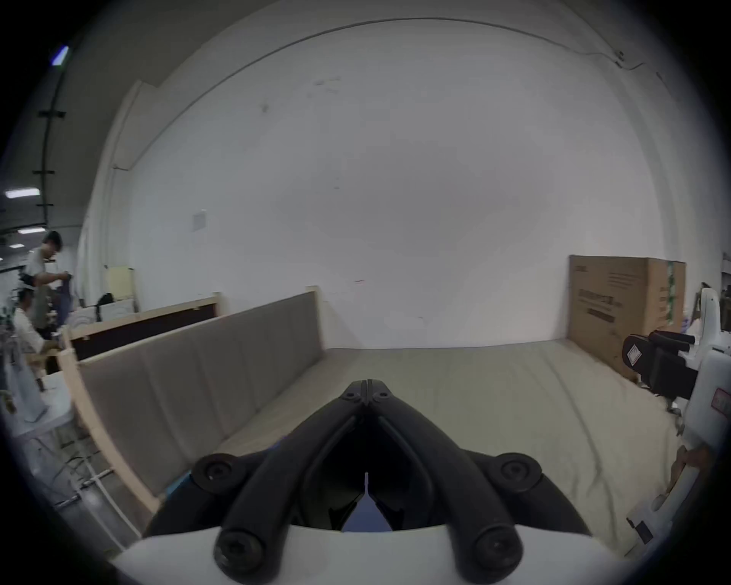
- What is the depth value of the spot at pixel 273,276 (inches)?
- 51.5 inches
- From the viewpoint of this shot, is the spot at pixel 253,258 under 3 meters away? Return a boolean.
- true
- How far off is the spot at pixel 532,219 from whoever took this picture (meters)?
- 0.906 meters
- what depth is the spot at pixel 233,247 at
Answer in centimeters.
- 136.2 centimeters
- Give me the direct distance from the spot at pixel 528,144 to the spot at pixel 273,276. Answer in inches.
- 69.9 inches
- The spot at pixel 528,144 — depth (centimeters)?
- 82.4 centimeters
